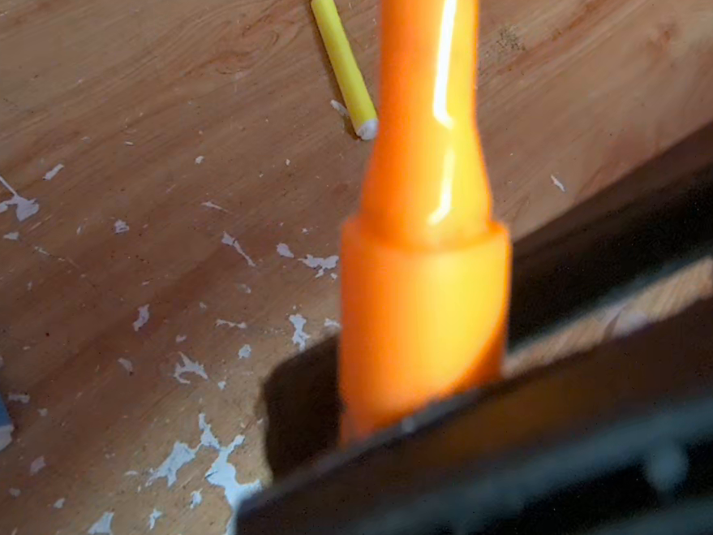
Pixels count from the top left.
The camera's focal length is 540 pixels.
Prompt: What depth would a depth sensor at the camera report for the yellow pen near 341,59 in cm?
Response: 32.3cm

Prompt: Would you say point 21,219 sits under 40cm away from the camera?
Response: yes

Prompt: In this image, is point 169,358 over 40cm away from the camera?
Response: no

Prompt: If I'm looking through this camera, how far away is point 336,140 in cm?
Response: 31.9cm

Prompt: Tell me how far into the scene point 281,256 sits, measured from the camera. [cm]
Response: 29.2cm

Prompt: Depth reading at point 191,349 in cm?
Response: 27.1cm

